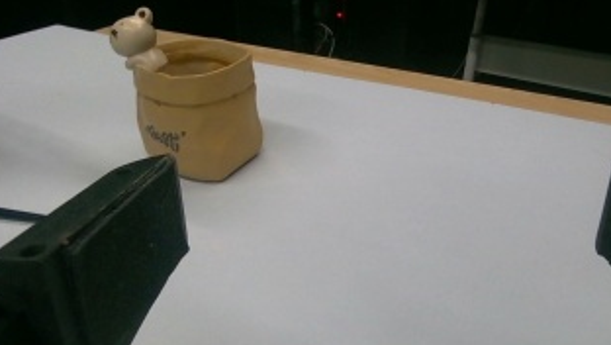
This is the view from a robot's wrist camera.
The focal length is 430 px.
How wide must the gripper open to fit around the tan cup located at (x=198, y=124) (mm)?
Approximately 78 mm

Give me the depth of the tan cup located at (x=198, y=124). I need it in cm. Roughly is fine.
Approximately 26 cm

